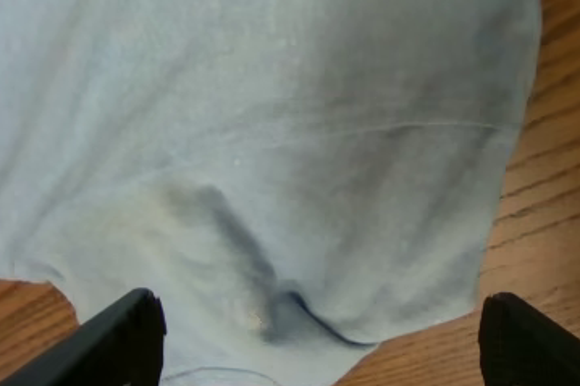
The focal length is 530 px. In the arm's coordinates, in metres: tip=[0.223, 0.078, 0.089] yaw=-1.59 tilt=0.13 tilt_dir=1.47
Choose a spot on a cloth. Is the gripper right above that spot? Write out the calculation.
Cloth: pixel (172, 42)
Spot straight below the gripper: (359, 113)
Offset right in the picture ≈ -0.067 m
Offset up in the picture ≈ 0.022 m
Picture right, in the arm's axes = (cos(yaw), sin(yaw)) = (cos(-1.59), sin(-1.59)) = (-0.019, -1.000)
Picture up, in the arm's axes = (-sin(yaw), cos(yaw)) = (1.000, -0.019)
Move = offset right × picture right + offset up × picture up = -0.067 × (-0.019, -1.000) + 0.022 × (1.000, -0.019) = (0.023, 0.067) m
Target = tip + move = (0.223, 0.078) + (0.023, 0.067) = (0.246, 0.145) m
Length of the move = √(0.023² + 0.067²) = 0.071 m
Lined up (within 0.02 m)? 0.071 ≥ 0.02, so no
